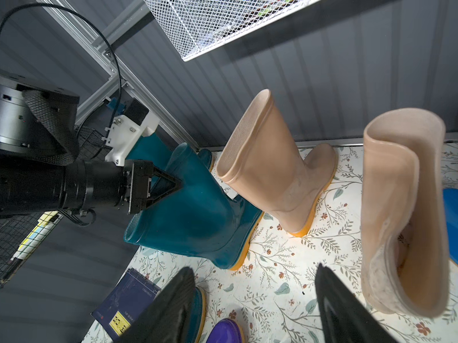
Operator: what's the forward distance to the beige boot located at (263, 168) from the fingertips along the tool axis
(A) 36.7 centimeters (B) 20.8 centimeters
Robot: B
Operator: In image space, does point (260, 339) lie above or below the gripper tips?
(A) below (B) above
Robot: A
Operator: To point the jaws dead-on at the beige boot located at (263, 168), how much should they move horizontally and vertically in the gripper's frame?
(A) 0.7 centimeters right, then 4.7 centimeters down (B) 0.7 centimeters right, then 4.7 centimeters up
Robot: A
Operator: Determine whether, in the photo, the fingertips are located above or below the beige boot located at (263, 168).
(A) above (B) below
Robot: B
